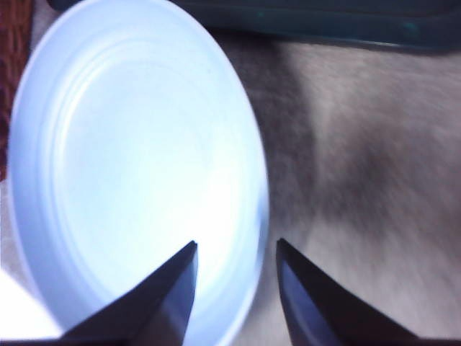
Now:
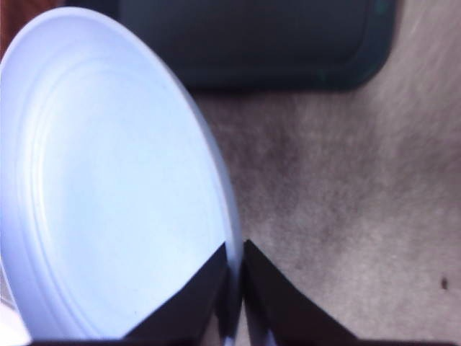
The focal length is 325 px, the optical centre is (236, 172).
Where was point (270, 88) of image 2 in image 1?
[324, 37]
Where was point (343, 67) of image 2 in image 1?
[451, 13]
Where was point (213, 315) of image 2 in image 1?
on the gripper
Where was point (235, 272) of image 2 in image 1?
on the gripper
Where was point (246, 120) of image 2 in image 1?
[281, 82]
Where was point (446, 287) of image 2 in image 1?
out of view
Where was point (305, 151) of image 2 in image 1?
[365, 140]
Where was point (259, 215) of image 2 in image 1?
[286, 218]
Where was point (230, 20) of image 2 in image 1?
out of view
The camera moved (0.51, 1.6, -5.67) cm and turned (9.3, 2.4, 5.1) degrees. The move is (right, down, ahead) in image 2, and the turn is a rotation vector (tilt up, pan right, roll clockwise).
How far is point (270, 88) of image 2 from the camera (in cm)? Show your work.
Same point in image 1: (324, 37)
Lens distortion: small
Corrected for the turn = (324, 37) rotated by (-9.3, -2.4, -5.1) degrees = (296, 90)
Shift in x = 296 - 270 = 26 px
Pixels from centre = 296 - 236 = 60 px
Depth = (focal length × move right - pixels from centre × move ahead) / shift = (325 × 0.51 - 60 × (-5.67)) / 26 = (165.75 - (-340.2)) / 26 = 505.95 / 26 = 19.5 cm
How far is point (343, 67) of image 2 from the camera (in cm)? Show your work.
Same point in image 1: (451, 13)
Lens distortion: small
Corrected for the turn = (451, 13) rotated by (-9.3, -2.4, -5.1) degrees = (408, 61)
Shift in x = 408 - 343 = 65 px
Pixels from centre = 408 - 236 = 172 px
Depth = (focal length × move right - pixels from centre × move ahead) / shift = (325 × 0.51 - 172 × (-5.67)) / 65 = (165.75 - (-975.24)) / 65 = 1140.99 / 65 = 17.6 cm
